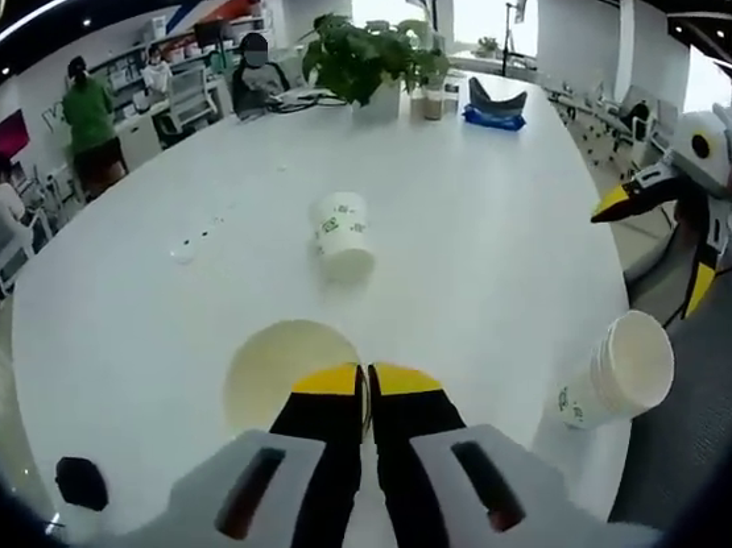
1. What's the cup at (338, 216)'s width? [cm] Roughly is fine. Number only.
5
2. depth of the cup at (338, 216)
[cm] Roughly is fine. Number only.
29
3. Whats the length of the cup at (338, 216)
[cm] Roughly is fine. Number only.
10
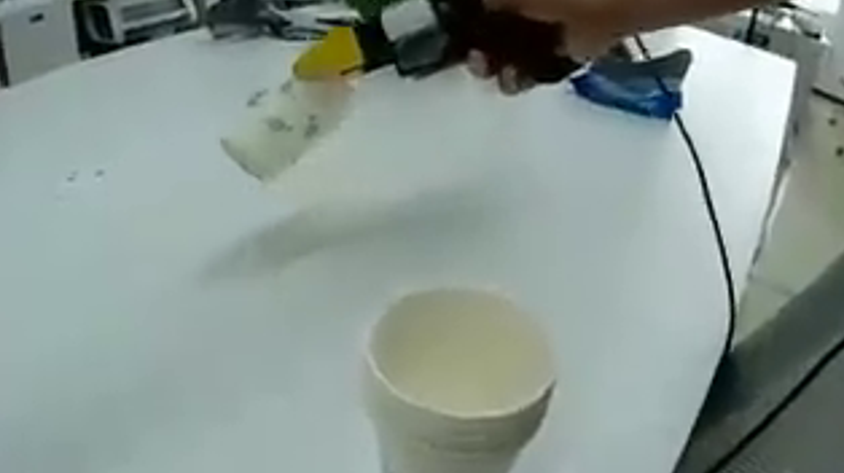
4. depth of the paper cup at (288, 116)
[cm] Roughly is fine. Number only.
38
5. Whats the length of the paper cup at (288, 116)
[cm] Roughly is fine. Number only.
8
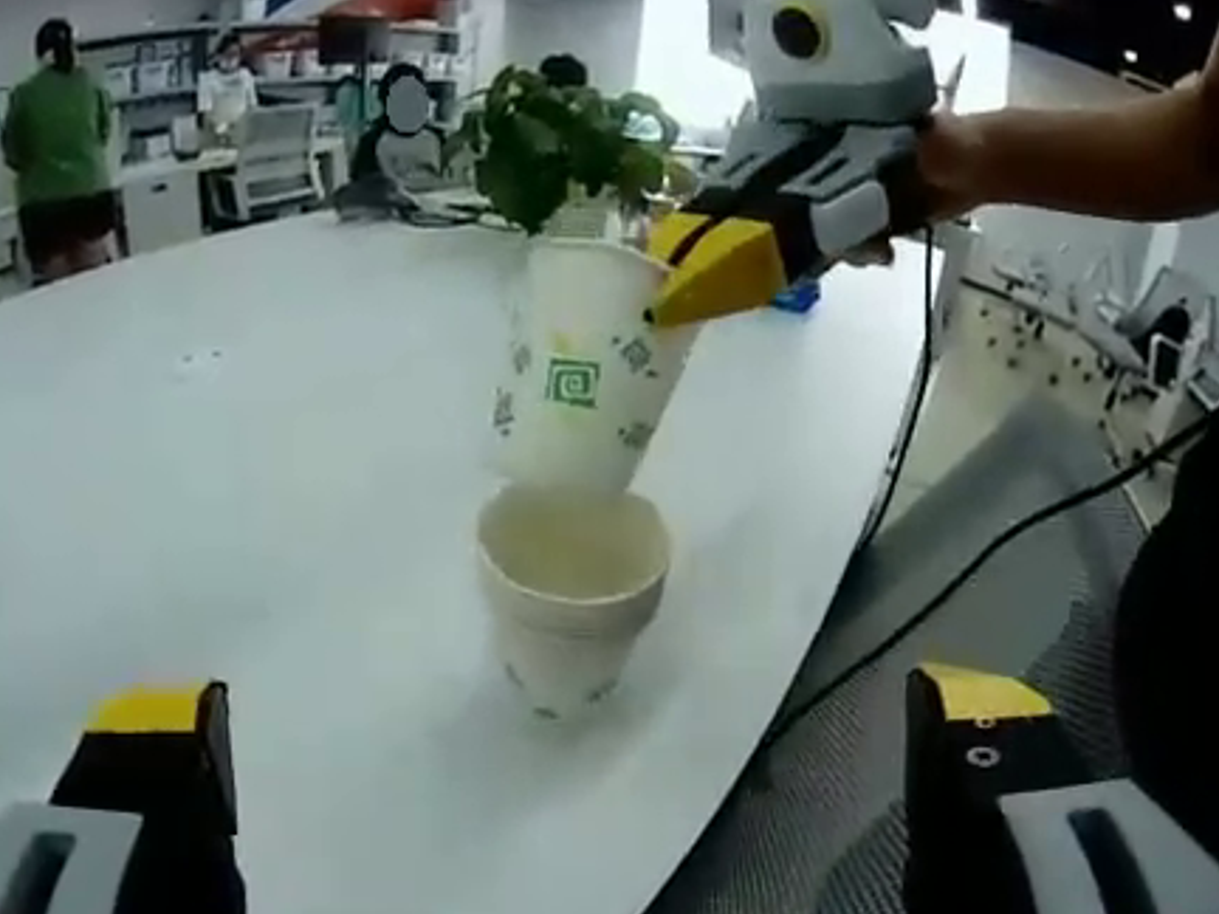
6. depth of the plant at (540, 139)
[cm] Roughly is fine. Number only.
78
